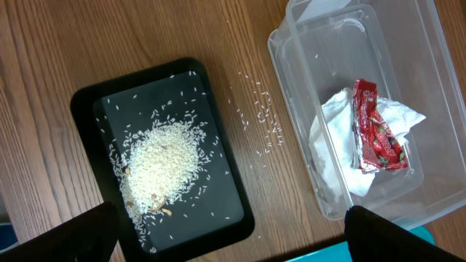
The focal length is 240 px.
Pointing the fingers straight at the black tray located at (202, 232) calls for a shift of 1.9 inches left and 9.1 inches down.
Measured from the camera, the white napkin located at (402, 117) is 13.5 inches away.
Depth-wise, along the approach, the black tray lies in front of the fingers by 7.5 inches.
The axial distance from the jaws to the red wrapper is 8.4 inches.
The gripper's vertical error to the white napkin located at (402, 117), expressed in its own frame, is 2.4 inches down.
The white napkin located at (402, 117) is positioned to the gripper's right.
